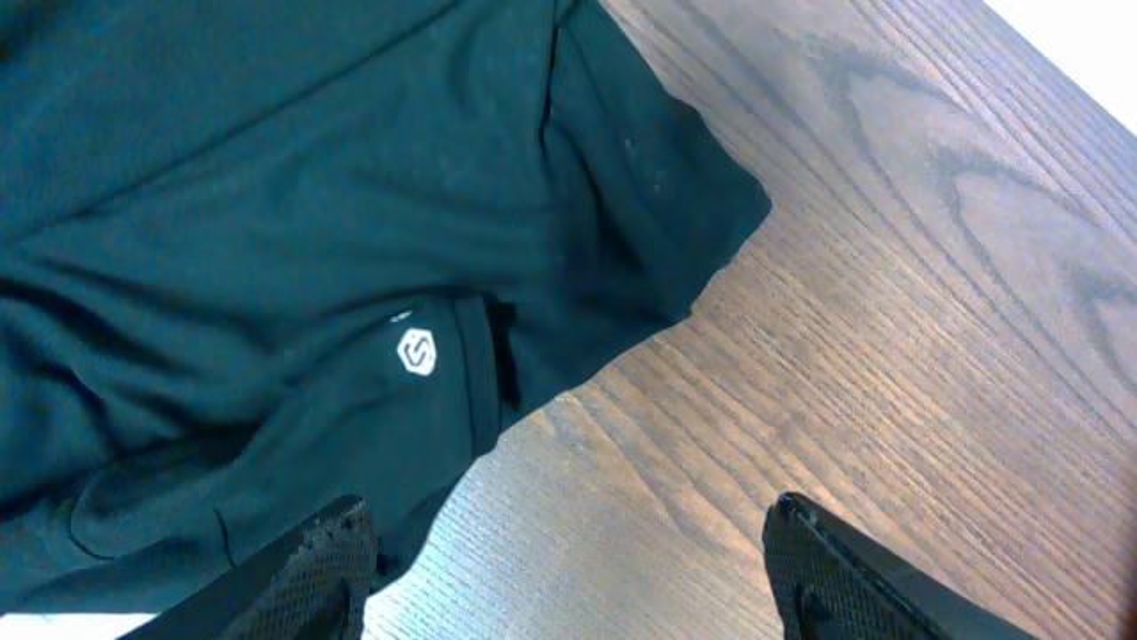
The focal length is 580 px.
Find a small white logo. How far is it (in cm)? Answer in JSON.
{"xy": [416, 345], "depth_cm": 24.1}
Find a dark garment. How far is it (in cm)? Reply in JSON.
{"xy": [297, 169], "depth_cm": 26.6}
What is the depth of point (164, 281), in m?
0.253
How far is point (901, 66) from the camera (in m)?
0.326
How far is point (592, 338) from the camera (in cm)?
27.5
